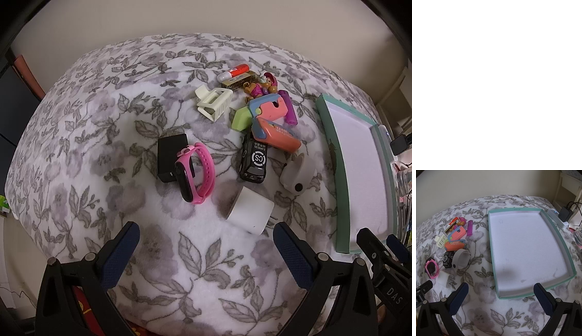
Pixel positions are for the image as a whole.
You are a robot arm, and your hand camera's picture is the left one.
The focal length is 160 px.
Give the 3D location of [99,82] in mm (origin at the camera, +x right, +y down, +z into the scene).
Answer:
(-273, -242, 282)

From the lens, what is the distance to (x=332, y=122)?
0.641 ft

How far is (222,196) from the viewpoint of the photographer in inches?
7.53

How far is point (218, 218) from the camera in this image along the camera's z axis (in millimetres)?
183

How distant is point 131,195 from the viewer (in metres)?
0.192

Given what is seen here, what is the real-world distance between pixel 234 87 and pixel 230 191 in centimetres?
18.0

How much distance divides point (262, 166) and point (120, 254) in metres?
0.163

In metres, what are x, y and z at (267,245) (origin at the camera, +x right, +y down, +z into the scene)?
(0.076, 0.082, 0.171)

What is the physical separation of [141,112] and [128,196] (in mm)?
142

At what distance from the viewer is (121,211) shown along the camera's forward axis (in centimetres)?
18.5

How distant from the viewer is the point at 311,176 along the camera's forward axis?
5.99 inches

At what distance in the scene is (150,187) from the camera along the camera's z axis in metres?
0.195

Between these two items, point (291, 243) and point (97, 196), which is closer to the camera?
point (291, 243)

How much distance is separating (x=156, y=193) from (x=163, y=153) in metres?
0.051

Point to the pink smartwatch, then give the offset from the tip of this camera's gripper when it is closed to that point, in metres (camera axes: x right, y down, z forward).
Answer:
[197, 173], offset (-0.010, -0.040, 0.070)

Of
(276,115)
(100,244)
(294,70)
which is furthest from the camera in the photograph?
(294,70)

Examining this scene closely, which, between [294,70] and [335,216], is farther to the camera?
[294,70]

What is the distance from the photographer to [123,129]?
0.226 m

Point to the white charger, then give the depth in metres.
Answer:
(251, 213), 0.158 metres
